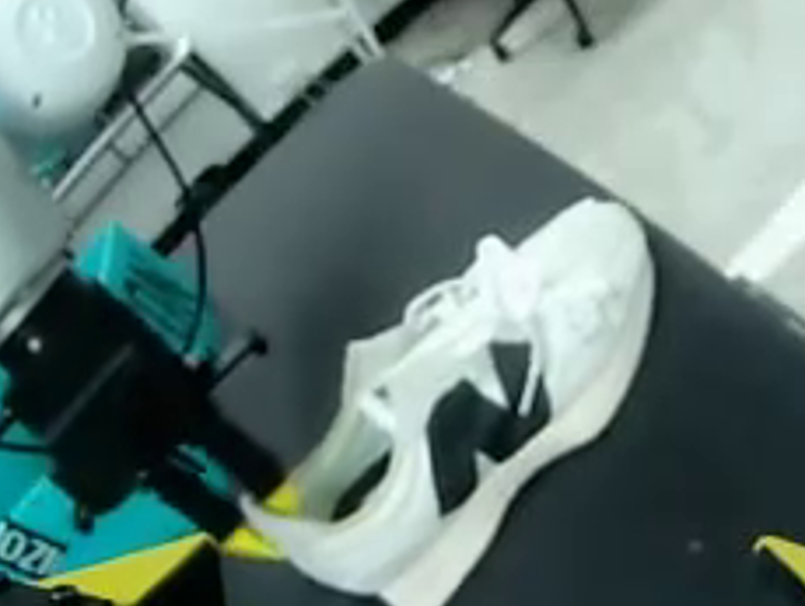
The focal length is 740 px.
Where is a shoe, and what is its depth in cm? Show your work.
Position in the image: (505, 369)
Edges: (309, 573), (631, 217)
Apparent span = sqrt((631 - 309)^2 + (573 - 217)^2) = 480 px
Actual span ≈ 28.2 cm
Distance from the camera = focal length * actual span / apparent span = 740 * 28.2 / 480 = 43.5 cm
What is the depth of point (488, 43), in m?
2.781
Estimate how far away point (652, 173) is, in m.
1.761
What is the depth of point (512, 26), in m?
2.737
